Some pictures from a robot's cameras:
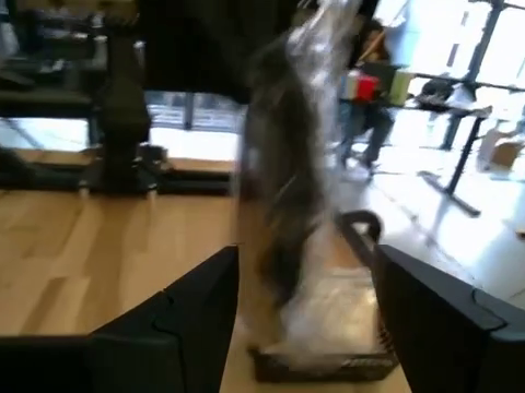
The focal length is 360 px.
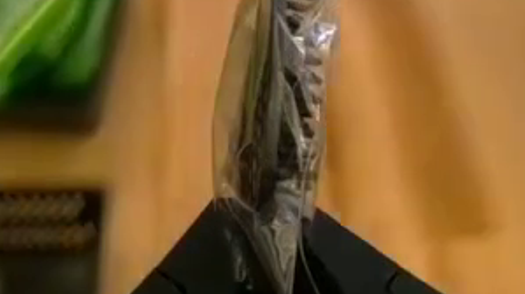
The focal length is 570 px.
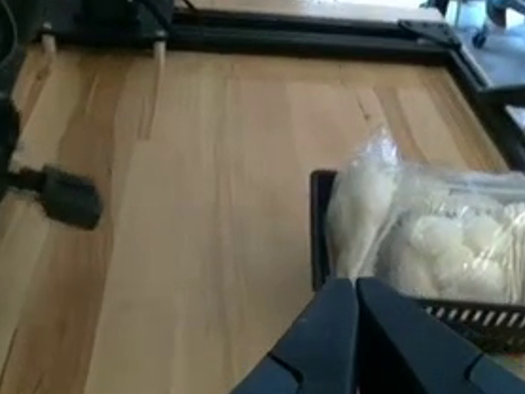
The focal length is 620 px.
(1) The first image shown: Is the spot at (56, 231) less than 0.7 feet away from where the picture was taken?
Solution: no
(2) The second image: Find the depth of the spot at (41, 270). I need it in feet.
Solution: 1.0 feet
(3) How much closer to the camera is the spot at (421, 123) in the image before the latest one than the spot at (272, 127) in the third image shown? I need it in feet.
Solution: 0.7 feet
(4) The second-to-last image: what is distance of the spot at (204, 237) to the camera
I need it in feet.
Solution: 0.3 feet
